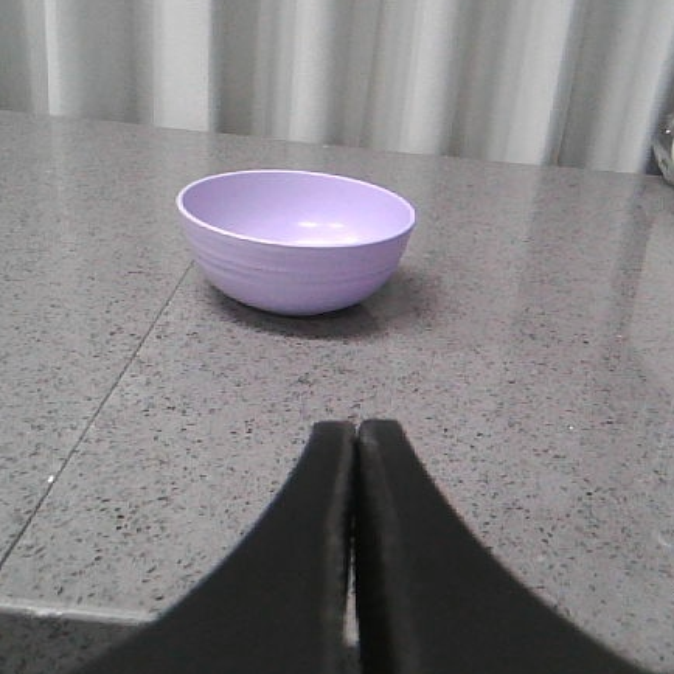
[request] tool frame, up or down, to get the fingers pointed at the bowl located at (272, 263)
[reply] down
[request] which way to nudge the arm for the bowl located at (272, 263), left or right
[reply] left
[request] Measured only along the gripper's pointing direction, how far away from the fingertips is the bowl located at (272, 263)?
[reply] 26.2 centimeters
